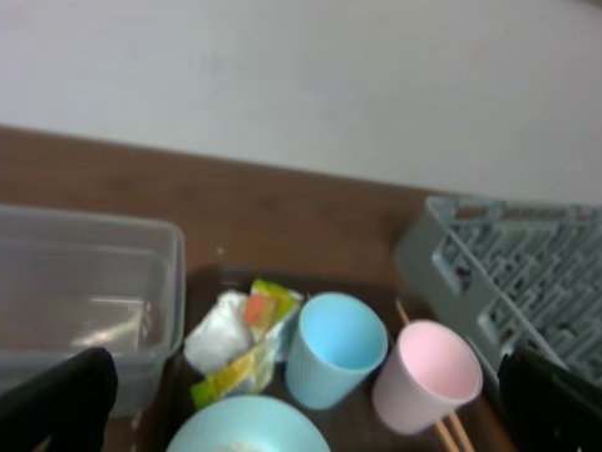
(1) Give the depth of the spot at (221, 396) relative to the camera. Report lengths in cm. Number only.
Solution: 30.8
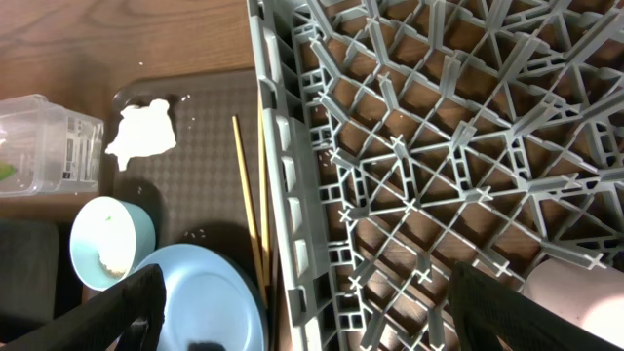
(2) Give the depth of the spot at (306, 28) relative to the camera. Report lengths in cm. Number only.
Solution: 37.4
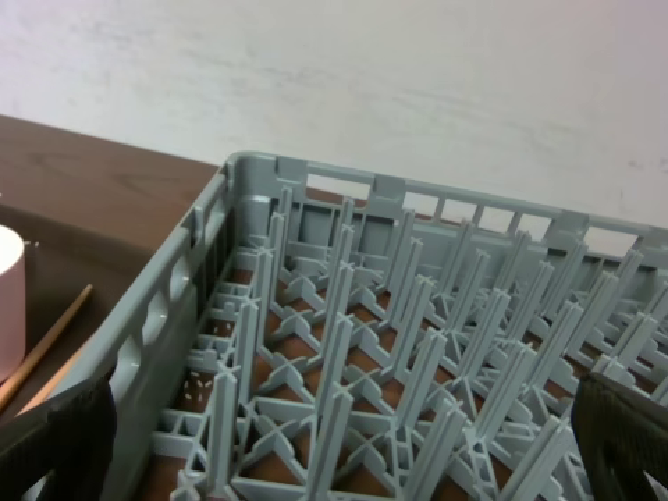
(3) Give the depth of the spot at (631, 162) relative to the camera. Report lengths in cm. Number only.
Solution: 53.2
